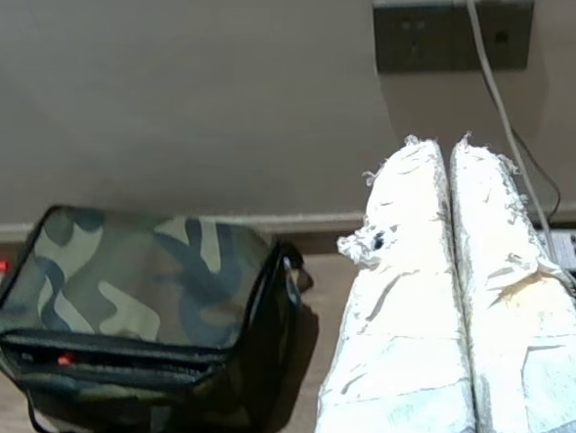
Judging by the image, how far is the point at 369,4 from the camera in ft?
2.235

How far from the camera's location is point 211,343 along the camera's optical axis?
69.0 cm

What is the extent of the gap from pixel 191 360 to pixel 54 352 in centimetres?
16.3

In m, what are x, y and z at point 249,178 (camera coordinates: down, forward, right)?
(-0.052, 0.894, -0.049)

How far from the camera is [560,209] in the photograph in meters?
0.861

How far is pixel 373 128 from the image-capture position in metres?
0.803

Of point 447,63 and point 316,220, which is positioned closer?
point 447,63

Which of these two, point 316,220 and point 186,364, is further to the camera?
point 316,220

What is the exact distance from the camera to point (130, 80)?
79.7 centimetres

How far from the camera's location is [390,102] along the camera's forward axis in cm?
77.1

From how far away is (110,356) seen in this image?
2.377 feet

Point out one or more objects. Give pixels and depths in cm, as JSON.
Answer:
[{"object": "bag", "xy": [139, 291], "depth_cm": 75.0}]

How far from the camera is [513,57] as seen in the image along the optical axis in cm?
69.5

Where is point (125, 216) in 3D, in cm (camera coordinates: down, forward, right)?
(-0.1, 82.8, -19.7)

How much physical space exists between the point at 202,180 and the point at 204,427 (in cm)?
32.8

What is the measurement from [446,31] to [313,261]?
0.415 metres

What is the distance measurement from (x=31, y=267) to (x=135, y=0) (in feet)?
1.121
